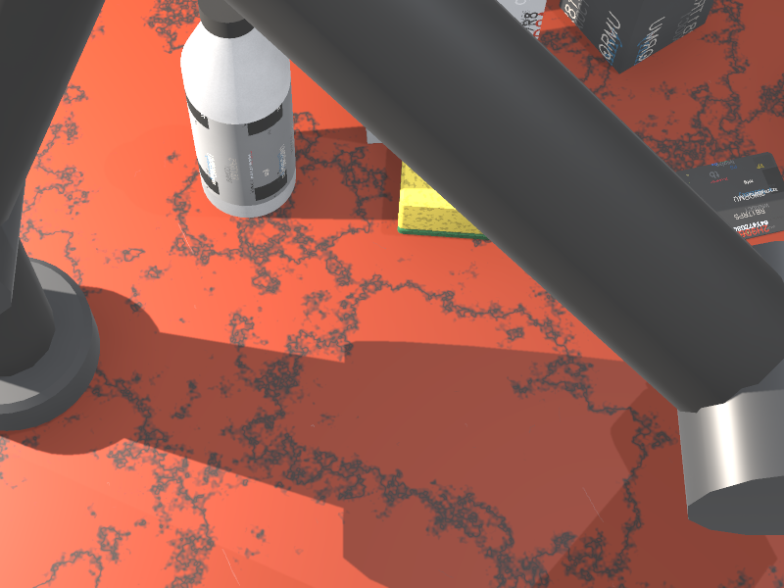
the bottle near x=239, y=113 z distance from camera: 73.0 cm
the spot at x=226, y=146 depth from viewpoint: 76.1 cm
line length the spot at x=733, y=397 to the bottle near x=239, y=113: 37.0 cm
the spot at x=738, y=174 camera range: 85.9 cm
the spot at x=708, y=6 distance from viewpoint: 88.6 cm
